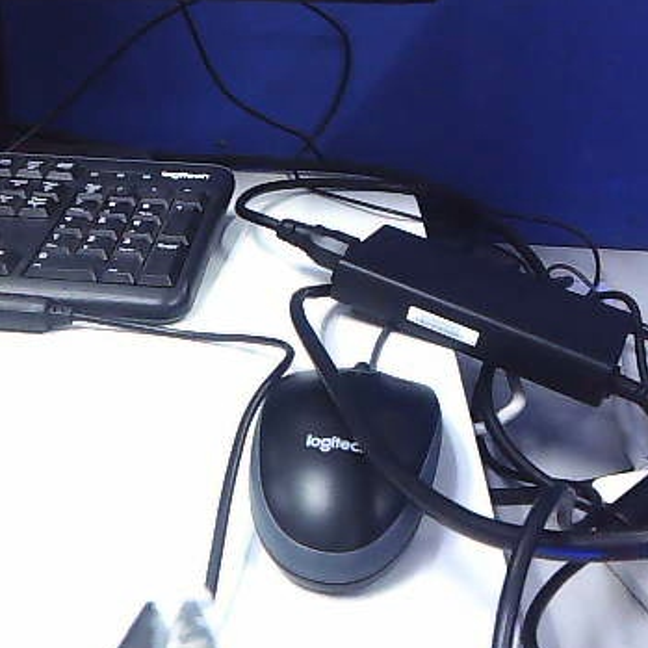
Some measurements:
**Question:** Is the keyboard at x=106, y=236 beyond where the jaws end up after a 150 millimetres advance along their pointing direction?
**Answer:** Yep

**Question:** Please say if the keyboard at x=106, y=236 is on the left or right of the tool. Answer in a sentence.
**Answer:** Measured against the claw, the keyboard at x=106, y=236 lies left.

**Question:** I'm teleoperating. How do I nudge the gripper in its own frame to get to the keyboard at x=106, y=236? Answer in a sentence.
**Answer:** The gripper should go 70 millimetres left, 125 millimetres down and 321 millimetres forward.

